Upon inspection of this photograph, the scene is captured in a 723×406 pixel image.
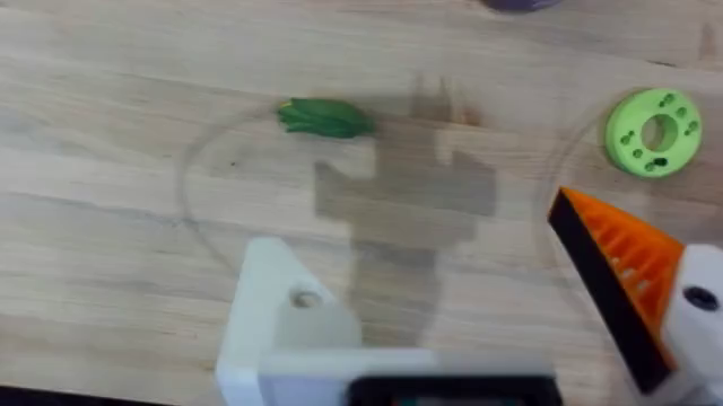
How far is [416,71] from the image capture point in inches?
17.28

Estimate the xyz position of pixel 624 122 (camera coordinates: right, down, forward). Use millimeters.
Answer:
(272, -87, 421)

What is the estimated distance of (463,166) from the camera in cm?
44.3

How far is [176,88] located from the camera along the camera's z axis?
0.437 m

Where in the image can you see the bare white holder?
(277, 310)

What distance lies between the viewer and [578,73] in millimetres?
441

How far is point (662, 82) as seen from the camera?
17.39 inches

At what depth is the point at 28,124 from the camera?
436 mm

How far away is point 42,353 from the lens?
442mm

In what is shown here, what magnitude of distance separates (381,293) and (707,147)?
0.387 m

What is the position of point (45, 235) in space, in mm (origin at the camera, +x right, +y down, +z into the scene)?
(-334, 30, 439)

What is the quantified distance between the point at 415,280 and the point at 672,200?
0.292m

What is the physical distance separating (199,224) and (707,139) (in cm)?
55.6

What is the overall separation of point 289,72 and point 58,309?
355 mm

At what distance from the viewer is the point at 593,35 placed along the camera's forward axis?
43.9 centimetres
